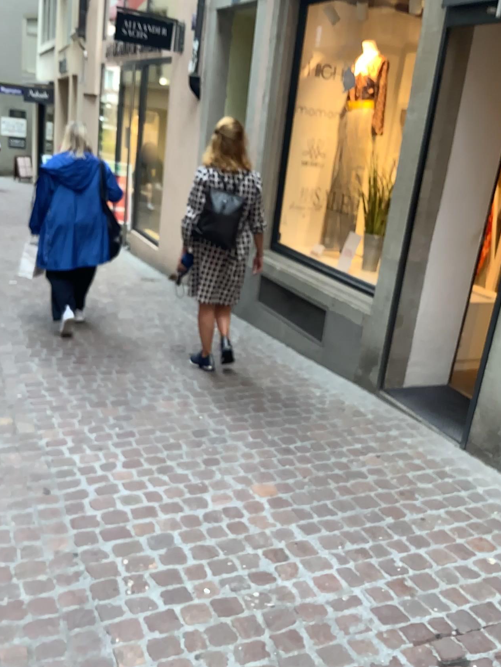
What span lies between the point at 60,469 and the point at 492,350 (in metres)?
2.12

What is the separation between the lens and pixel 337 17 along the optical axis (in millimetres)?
4664

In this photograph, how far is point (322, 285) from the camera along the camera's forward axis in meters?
4.64

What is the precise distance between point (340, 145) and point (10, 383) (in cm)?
298

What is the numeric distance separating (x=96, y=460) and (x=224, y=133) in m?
2.14

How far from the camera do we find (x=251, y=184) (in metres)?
3.96

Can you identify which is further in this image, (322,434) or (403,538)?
(322,434)

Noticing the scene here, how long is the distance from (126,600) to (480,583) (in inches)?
48.7

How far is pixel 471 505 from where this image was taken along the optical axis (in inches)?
110

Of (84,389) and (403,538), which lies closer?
(403,538)

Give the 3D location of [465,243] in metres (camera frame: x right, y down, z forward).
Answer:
(1.33, -0.56, 3.96)

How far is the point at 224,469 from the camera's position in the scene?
2.98 m

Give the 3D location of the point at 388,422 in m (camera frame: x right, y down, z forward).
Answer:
(0.78, 0.50, 3.63)

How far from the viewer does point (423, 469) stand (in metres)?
3.09

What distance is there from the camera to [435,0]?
3217 mm

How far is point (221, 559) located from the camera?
231 cm

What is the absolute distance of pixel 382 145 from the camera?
4530 millimetres

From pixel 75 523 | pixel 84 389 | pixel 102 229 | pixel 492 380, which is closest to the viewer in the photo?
pixel 75 523

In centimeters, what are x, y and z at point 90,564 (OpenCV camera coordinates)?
(-55, 80, 223)

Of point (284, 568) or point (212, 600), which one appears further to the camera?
point (284, 568)

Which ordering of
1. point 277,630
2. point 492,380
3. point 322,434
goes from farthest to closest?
point 322,434
point 492,380
point 277,630

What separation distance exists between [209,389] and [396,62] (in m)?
2.42

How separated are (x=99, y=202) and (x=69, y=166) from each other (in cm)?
33
